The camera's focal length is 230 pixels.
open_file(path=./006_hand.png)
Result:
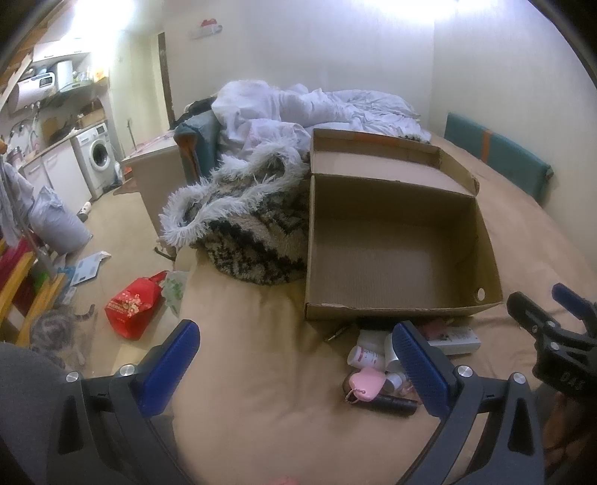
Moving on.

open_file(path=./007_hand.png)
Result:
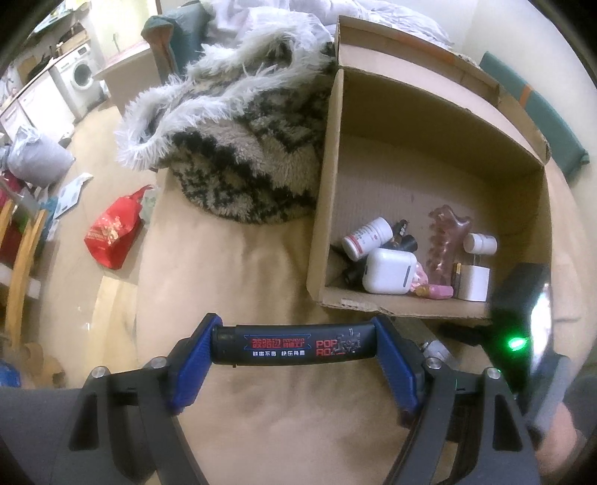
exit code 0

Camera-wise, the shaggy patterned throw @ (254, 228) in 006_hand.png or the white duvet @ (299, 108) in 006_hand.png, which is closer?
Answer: the shaggy patterned throw
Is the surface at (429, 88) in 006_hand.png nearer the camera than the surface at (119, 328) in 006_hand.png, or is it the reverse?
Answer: the surface at (119, 328) in 006_hand.png
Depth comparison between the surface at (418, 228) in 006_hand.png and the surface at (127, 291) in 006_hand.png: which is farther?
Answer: the surface at (127, 291) in 006_hand.png
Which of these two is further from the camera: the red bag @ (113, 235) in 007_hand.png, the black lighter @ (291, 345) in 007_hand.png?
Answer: the red bag
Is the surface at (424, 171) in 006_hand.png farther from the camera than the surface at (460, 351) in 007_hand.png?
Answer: yes
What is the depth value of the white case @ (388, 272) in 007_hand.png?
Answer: 19.2 centimetres
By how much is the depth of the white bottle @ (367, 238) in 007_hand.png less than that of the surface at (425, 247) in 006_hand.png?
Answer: 15.5 centimetres
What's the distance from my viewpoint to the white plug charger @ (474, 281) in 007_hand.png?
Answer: 20.8 centimetres
